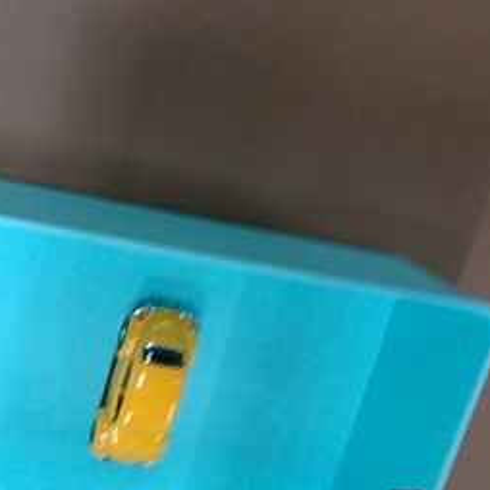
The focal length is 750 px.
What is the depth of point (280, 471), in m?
0.526
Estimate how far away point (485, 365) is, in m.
0.417
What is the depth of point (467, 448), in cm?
55.6
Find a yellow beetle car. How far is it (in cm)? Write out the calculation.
Pixel: (157, 350)
Edge pixels: (122, 461), (168, 309)
Span in pixels = √((168 − 122)² + (461 − 309)²) = 159 px
Actual span ≈ 10.0 cm
Distance = focal length × actual span ÷ span in pixels = 750 × 10.0 ÷ 159 = 47.2 cm
